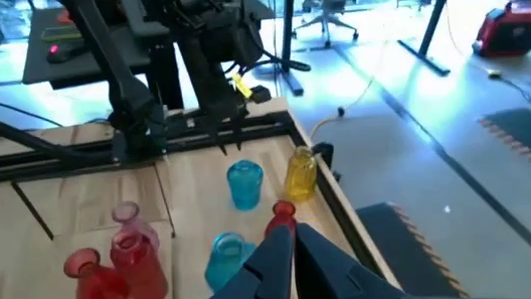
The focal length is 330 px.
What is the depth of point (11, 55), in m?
3.030
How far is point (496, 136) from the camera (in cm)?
224.8
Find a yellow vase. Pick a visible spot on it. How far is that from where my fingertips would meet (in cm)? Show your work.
Where the fingertips would meet: pixel (292, 237), depth ≈ 10.9 cm
Yellow vase: pixel (300, 182), depth ≈ 64.7 cm
Forward = object depth - fingertip depth = 64.7 - 10.9 = 53.8 cm
Right of the fingertips ≈ 6.7 cm
Down from the fingertips ≈ -1.6 cm
Total distance = √(forward² + right² + down²) = √(53.8² + 6.7² + (-1.6)²) = 54.2 cm
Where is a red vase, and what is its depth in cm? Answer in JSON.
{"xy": [135, 253], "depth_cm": 39.9}
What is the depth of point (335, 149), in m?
2.155
